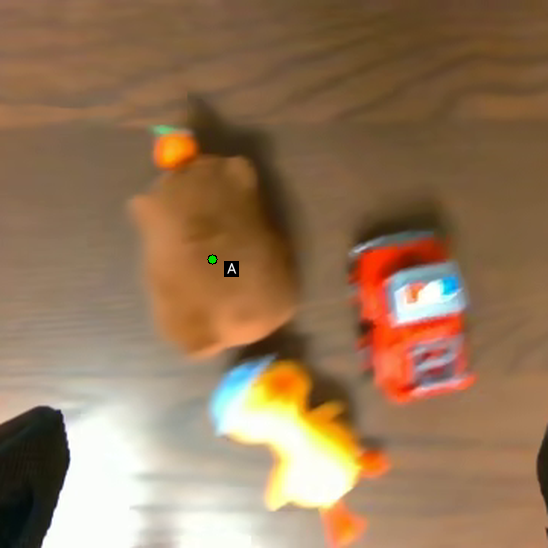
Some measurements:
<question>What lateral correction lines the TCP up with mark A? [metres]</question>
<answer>0.045 m to the left</answer>
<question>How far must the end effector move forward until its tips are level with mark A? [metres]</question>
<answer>approx. 0.170 m</answer>
